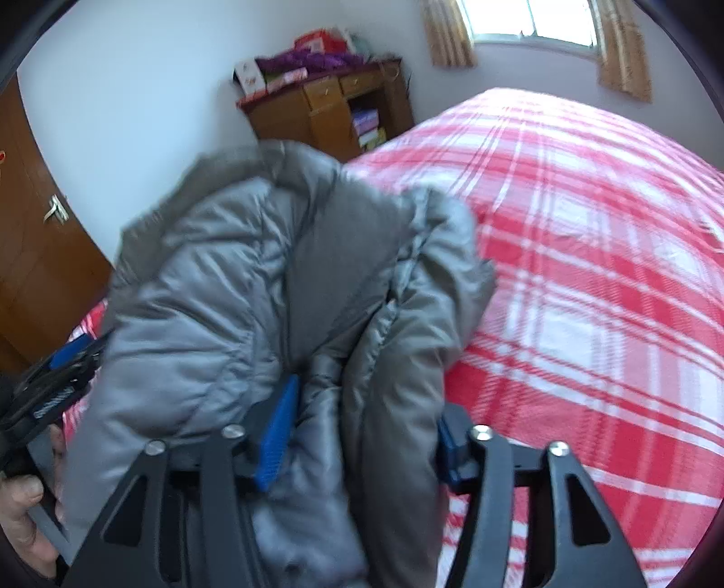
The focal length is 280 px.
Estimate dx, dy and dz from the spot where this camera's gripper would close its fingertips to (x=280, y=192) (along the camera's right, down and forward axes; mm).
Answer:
(-41, -102, 12)

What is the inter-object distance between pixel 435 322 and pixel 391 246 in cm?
4.0

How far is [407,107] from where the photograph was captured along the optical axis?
1718 millimetres

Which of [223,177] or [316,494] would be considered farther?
[223,177]

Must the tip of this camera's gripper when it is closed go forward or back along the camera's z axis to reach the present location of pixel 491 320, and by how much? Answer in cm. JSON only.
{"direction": "forward", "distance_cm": 3.9}

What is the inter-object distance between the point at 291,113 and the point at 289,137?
165mm

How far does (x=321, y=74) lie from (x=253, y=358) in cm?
159.4

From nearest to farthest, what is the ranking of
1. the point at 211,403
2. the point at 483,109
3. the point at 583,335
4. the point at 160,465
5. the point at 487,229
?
1. the point at 160,465
2. the point at 211,403
3. the point at 583,335
4. the point at 487,229
5. the point at 483,109

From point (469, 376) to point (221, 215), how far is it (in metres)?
0.165

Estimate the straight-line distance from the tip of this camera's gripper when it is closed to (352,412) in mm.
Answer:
36

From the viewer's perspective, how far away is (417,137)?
0.423 m

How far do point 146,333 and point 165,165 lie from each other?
1615mm

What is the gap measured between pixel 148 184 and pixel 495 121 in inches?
62.40

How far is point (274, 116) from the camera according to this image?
1261 mm

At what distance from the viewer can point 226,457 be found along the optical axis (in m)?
0.063

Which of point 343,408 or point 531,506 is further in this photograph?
point 343,408

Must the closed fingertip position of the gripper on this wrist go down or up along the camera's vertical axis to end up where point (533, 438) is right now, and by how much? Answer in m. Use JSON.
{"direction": "down", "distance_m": 0.032}

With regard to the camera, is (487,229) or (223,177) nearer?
(223,177)

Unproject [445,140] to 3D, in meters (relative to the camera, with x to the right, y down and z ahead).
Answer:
(0.152, -0.280, 0.381)

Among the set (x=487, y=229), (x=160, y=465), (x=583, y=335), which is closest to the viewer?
(x=160, y=465)

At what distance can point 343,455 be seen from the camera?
3.54 inches

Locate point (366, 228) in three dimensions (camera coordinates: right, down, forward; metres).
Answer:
(0.006, -0.037, 0.122)

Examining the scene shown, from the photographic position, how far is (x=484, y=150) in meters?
0.324

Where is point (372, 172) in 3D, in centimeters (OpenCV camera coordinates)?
(2.7, -18.9, 34.8)

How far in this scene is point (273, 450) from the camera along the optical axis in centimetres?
7.4

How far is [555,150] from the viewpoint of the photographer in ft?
0.976

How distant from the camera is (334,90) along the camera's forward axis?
1191 mm
